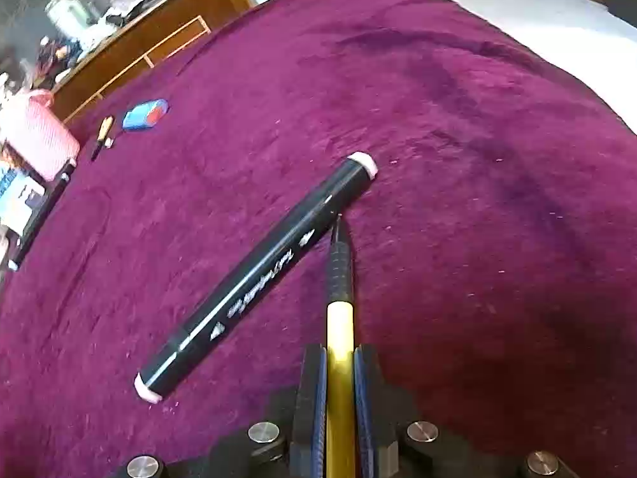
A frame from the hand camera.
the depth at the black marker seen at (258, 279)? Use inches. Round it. about 6 inches
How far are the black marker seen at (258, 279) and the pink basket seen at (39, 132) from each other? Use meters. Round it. about 0.50 meters
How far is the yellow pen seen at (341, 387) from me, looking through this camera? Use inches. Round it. about 4 inches
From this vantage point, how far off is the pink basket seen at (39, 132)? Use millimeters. about 423 millimeters
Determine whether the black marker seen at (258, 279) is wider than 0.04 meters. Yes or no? no
